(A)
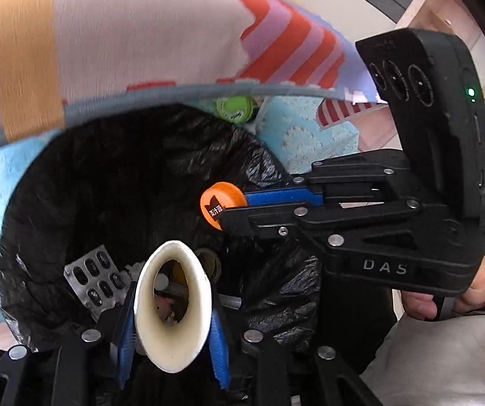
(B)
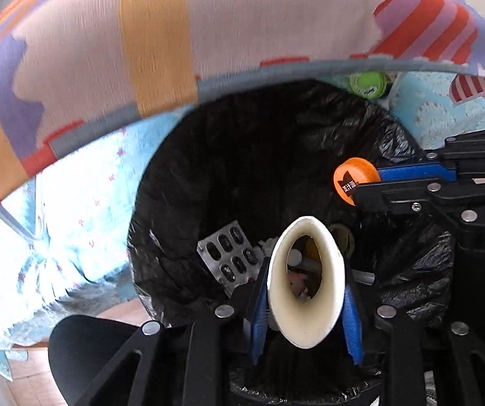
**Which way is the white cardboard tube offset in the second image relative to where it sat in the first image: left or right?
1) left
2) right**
2

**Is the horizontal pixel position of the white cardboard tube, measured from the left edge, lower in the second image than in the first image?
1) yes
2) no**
2

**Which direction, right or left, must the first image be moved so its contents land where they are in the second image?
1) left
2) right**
2

